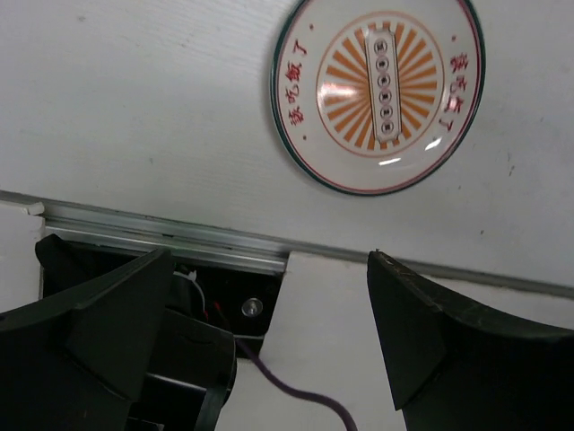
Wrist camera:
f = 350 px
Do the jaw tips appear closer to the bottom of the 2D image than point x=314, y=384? no
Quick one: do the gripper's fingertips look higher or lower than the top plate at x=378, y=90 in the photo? lower
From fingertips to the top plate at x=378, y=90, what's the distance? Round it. 0.20m
